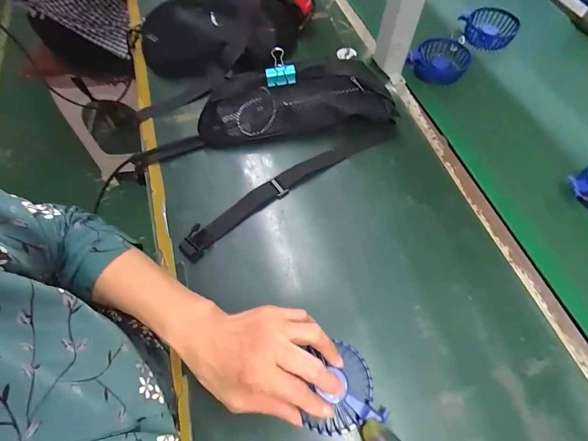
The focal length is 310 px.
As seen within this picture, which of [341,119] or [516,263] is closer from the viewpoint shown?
[516,263]

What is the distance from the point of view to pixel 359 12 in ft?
3.370

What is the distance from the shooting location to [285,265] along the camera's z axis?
1.294 feet

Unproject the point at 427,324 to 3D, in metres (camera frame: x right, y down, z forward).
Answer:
(0.150, 0.117, 0.355)

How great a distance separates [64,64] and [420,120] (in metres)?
0.991

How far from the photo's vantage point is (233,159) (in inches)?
18.23

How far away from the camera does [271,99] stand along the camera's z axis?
45.0 cm

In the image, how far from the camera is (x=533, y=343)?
1.114 ft

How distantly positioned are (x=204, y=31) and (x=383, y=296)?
1.637ft

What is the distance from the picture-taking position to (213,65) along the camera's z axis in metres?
0.540

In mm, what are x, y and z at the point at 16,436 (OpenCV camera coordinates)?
(-179, 139, 202)

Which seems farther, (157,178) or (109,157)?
(109,157)

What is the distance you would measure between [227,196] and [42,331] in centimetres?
24.9

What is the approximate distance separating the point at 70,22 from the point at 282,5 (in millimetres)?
580

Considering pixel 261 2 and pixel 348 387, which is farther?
pixel 261 2

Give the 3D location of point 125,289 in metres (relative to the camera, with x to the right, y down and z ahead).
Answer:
(-0.171, 0.071, 0.319)

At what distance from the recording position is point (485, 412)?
0.312 m

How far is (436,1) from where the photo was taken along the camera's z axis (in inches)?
20.92

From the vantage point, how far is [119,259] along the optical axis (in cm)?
33.8

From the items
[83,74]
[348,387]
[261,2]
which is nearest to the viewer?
[348,387]

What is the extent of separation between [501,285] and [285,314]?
0.862 feet

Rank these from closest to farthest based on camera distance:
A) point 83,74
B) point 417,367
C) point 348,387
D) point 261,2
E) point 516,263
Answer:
point 348,387, point 417,367, point 516,263, point 261,2, point 83,74

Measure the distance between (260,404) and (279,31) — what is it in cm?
57.9
